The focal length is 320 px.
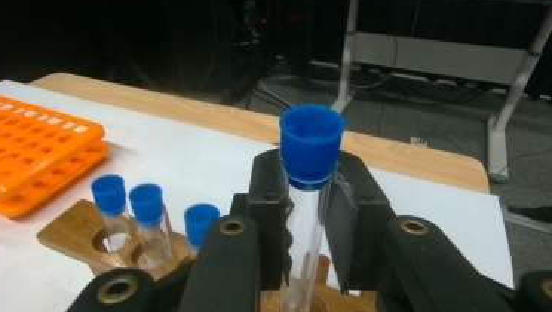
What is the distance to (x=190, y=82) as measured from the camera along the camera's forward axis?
1.66 m

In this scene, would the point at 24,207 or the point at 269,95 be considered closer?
the point at 24,207

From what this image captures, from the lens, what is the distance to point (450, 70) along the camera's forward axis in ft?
4.96

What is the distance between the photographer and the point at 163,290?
2.40 inches

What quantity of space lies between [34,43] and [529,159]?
2078 mm

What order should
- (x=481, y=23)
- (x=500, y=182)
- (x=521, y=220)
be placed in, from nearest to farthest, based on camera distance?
(x=521, y=220), (x=500, y=182), (x=481, y=23)

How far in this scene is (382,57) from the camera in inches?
63.01

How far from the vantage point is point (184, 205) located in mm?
328

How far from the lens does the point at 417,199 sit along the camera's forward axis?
0.33m

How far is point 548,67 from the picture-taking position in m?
1.69

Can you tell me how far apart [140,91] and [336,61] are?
5.754 ft

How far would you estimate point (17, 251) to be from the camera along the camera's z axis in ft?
0.93

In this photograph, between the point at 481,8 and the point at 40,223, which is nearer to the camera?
the point at 40,223

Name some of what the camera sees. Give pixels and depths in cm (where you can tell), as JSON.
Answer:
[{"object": "clear test tube", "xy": [304, 205]}, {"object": "wooden rack", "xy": [70, 234], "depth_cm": 19.1}]

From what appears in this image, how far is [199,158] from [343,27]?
1874 mm

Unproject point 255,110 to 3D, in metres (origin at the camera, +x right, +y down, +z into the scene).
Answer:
(-0.110, -0.246, 1.766)

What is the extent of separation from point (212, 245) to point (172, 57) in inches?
66.23

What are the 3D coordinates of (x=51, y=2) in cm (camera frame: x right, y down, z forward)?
(-88.8, -60.7, 126.0)
